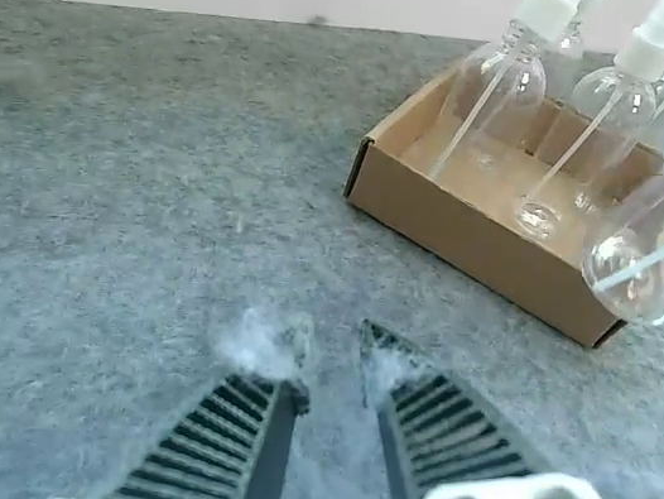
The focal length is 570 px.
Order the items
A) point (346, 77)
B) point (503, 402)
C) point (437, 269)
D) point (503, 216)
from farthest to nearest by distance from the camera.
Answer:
point (346, 77)
point (503, 216)
point (437, 269)
point (503, 402)

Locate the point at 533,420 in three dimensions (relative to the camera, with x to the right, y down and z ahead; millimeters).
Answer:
(85, 72, 238)

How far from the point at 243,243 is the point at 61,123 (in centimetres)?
12.0

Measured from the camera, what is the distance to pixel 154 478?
89mm

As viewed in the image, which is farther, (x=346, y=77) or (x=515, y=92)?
(x=346, y=77)

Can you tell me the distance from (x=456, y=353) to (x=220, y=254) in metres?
0.116

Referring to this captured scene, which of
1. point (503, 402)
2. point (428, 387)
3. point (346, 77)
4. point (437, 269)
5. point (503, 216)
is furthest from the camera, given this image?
point (346, 77)

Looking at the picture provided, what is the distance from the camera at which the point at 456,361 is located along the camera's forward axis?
0.820 feet

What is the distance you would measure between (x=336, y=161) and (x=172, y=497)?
0.265m

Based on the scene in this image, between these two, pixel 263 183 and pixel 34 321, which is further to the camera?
pixel 263 183

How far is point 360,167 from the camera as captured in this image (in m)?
0.293

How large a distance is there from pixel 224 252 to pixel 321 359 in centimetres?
7.0

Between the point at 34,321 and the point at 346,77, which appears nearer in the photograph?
the point at 34,321

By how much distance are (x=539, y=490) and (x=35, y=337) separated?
0.631ft

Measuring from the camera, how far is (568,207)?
35.5 cm

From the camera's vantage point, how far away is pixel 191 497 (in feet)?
0.281

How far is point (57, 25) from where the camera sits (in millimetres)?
364

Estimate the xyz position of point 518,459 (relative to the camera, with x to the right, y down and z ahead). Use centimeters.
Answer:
(2.9, 3.2, 8.7)

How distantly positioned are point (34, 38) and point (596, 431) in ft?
1.219

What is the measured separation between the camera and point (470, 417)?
0.096m

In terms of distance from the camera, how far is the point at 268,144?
1.079ft

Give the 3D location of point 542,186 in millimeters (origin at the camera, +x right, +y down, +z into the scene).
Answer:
(135, -41, 366)

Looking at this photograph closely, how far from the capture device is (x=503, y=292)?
283 millimetres
